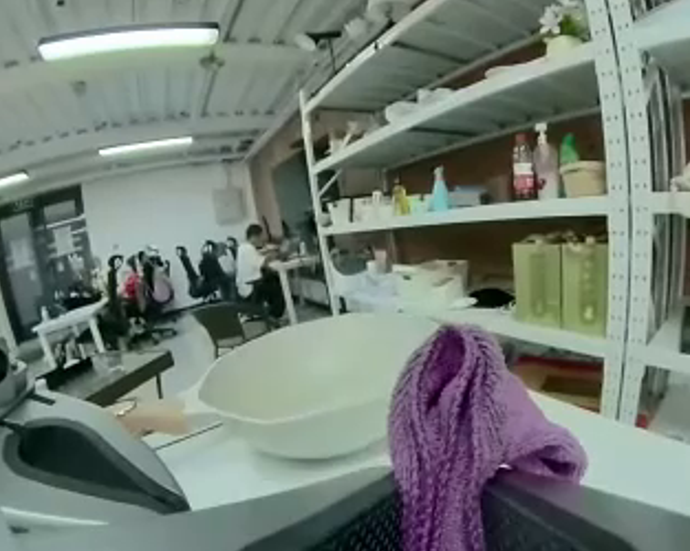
1. If I drew a straight line from point column 267, row 89 to the cloth at pixel column 450, row 470, how long would it be? Answer in centimetres.
476 cm
2. Which lies at the greater depth: point column 472, row 305 or the cloth at pixel column 450, row 470?
point column 472, row 305
3. I need to know which of point column 609, row 69 and point column 267, row 89 is farther from the camera.
point column 267, row 89
4. Tell me which of point column 490, row 298 and point column 283, row 27 is more distant from the lens.
point column 283, row 27
5. distance from camera to point column 373, row 479? Answer in centimetres.
8 cm
6. How far away from the viewer does point column 389, row 276 sit? Answer in centimetres.
180 cm
7. how far is it point column 472, row 305 to point column 373, row 479
Answer in centimetres.
138 cm
